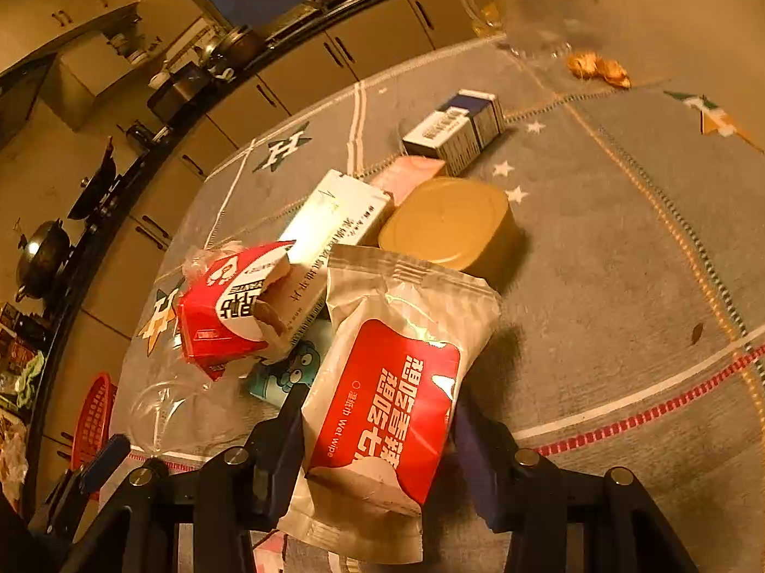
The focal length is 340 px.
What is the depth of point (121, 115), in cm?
128.7
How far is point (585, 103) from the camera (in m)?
0.204
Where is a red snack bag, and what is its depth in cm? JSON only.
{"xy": [227, 322], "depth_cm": 15.4}
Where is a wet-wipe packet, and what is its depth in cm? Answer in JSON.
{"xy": [412, 322], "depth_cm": 12.0}
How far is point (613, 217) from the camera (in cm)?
15.2
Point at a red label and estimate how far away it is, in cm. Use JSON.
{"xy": [391, 404], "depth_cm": 10.3}
